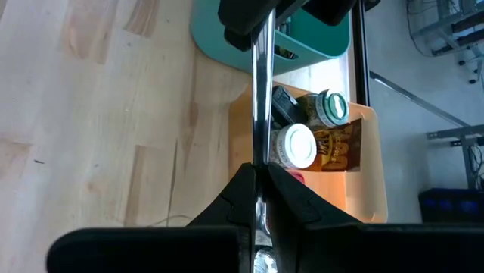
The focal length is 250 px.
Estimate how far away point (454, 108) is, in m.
3.17
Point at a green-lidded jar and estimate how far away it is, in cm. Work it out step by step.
Location: (325, 105)
Edges: (307, 113), (348, 105)
Apparent size = sqrt((348 - 307)^2 + (113 - 105)^2) = 42 px
Actual size ≈ 4.9 cm
Depth = focal length * actual size / apparent size = 250 * 4.9 / 42 = 29.2 cm
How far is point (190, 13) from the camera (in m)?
0.33
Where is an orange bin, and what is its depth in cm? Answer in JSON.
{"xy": [352, 189], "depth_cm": 43.4}
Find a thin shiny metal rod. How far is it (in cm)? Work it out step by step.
Location: (262, 45)
Edges: (258, 166), (264, 24)
Apparent size = sqrt((264 - 258)^2 + (166 - 24)^2) = 142 px
Actual size ≈ 5.4 cm
Depth = focal length * actual size / apparent size = 250 * 5.4 / 142 = 9.5 cm
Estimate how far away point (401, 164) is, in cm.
228.6
